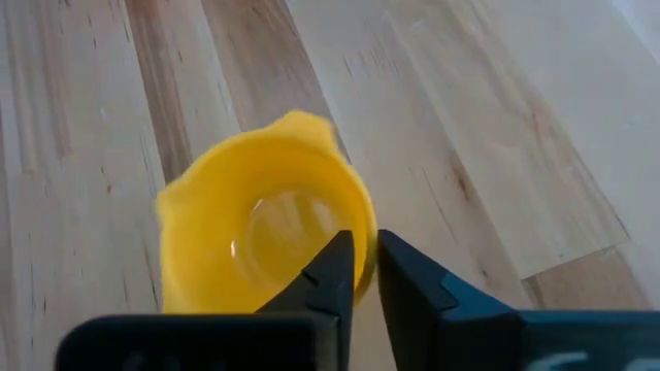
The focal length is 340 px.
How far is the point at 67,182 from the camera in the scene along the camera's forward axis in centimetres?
17.3

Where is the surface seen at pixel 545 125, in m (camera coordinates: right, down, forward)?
(0.089, -0.026, 0.141)

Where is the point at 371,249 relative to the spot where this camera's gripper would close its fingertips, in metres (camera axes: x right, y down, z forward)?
(0.000, 0.001, -0.006)

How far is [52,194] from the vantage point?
17.3 cm

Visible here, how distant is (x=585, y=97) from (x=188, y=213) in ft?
0.546

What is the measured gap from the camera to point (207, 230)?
0.123m

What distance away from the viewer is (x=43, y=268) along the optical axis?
6.44 inches

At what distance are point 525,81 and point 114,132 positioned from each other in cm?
20.4

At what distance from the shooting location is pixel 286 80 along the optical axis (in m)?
0.166

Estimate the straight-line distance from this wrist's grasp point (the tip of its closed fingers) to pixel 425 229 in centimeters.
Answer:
4.0

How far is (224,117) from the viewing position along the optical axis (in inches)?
6.57

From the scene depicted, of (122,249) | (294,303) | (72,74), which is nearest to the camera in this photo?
(294,303)

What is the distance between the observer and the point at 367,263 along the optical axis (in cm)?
10.3

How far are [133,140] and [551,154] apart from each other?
0.198m

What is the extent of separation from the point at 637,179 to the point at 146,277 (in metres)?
0.213

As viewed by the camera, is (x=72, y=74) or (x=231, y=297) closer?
(x=231, y=297)

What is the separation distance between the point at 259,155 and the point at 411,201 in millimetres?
66

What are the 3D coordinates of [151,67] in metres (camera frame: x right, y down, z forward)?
(-0.102, -0.065, 0.182)

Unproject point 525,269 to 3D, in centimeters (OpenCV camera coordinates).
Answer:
(7.4, 3.2, 12.9)

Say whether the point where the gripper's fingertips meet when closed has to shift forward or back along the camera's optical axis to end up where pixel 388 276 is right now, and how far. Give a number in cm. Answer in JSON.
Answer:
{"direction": "back", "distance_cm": 2.0}

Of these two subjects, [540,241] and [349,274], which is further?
[540,241]

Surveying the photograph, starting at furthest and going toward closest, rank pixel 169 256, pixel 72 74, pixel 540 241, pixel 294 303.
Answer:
pixel 72 74 > pixel 540 241 > pixel 169 256 > pixel 294 303

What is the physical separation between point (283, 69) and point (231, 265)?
0.323 ft

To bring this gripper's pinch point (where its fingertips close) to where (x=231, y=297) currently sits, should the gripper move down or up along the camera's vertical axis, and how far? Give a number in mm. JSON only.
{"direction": "down", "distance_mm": 21}

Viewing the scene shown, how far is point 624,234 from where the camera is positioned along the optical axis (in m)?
0.127

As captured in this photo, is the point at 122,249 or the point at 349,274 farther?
the point at 122,249

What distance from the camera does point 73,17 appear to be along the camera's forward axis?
200 mm
